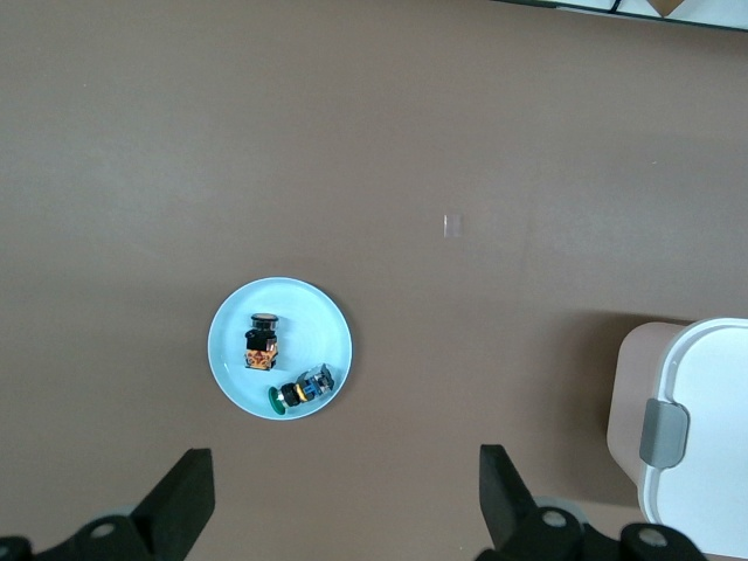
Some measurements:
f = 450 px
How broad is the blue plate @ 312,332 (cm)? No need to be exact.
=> 19 cm
